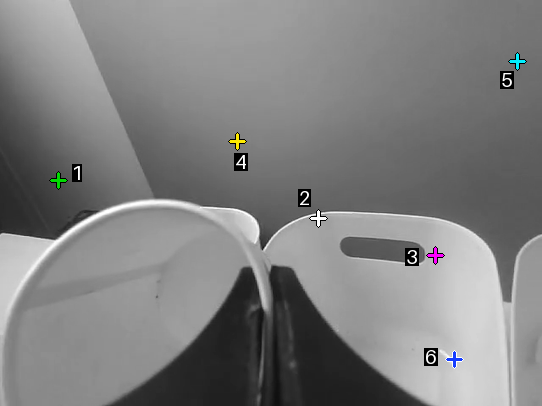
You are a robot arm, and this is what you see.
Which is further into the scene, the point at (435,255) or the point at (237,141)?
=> the point at (237,141)
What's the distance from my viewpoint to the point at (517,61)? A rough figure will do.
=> 23 in
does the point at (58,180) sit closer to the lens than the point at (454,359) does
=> no
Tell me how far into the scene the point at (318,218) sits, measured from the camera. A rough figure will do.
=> 15 in
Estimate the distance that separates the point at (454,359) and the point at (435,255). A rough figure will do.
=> 4 in
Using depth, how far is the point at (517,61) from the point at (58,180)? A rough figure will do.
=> 49 in
